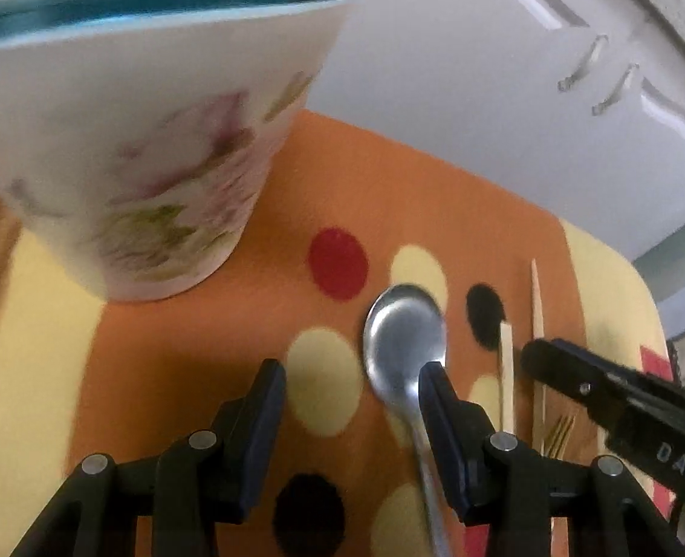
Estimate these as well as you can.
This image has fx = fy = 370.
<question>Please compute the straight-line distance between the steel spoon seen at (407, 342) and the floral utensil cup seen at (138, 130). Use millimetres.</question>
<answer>roughly 120 millimeters</answer>
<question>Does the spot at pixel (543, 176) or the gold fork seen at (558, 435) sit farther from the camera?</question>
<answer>the spot at pixel (543, 176)</answer>
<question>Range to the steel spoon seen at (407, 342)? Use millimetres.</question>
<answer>roughly 143 millimeters</answer>
